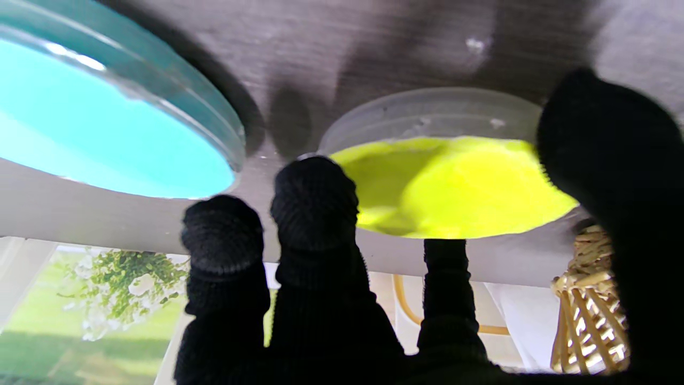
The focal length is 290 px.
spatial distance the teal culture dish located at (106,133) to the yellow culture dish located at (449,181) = 3.9 in.
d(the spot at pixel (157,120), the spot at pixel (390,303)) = 16.6 in.
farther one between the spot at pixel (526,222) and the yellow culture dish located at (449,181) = The spot at pixel (526,222).
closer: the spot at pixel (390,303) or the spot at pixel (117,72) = The spot at pixel (117,72).
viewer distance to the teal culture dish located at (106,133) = 3.0 in.
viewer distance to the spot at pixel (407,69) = 2.8 in.
